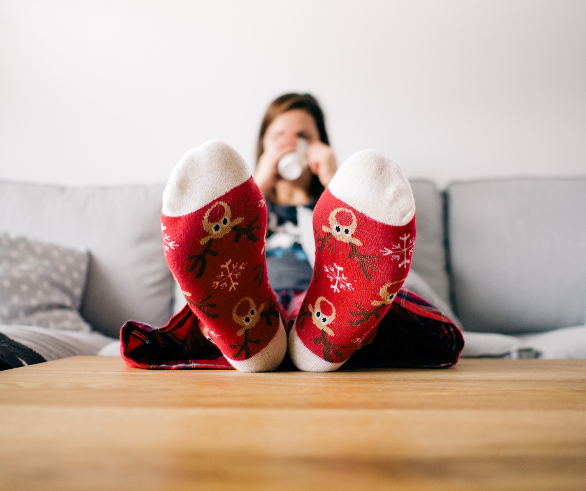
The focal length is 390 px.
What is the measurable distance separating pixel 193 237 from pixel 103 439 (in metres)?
0.21

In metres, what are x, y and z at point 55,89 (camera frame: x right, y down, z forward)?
(-0.78, -0.52, 1.30)

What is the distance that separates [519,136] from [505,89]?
0.16 meters

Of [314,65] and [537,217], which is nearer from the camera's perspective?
[537,217]

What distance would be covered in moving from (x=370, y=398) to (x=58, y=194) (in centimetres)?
103

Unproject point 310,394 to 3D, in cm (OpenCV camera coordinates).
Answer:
(1, 12, 31)

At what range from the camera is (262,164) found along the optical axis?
886 millimetres

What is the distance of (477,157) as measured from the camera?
1.30 meters

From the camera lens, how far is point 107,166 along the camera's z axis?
51.0 inches

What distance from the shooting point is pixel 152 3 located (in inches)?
50.3

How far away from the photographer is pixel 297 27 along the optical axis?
128cm

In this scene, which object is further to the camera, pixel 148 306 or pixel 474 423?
pixel 148 306

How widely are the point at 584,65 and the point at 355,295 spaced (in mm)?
1407

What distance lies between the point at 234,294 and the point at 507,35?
1.37 m

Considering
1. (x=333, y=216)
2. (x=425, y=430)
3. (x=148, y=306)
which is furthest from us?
(x=148, y=306)

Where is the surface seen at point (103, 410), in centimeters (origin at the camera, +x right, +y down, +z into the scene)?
(-12, 11, 26)

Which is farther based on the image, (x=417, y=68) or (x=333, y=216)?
(x=417, y=68)

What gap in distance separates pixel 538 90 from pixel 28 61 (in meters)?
1.69

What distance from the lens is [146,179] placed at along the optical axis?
1.28 meters

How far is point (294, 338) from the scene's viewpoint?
1.53 feet

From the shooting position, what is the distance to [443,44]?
1.29 metres

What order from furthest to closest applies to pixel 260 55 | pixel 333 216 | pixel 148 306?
pixel 260 55 > pixel 148 306 > pixel 333 216

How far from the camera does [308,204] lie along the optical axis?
90cm
